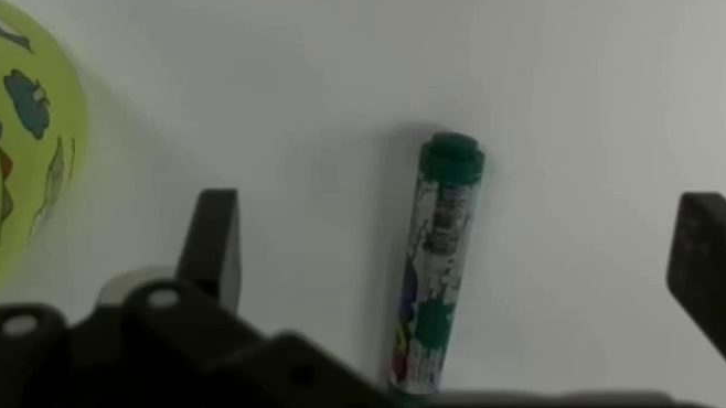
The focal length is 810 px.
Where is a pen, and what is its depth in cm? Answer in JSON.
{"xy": [437, 264], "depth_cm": 25.6}
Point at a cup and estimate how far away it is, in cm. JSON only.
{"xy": [8, 109], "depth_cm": 19.5}
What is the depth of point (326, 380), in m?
0.091
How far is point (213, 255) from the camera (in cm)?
13.0
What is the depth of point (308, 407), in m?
0.086
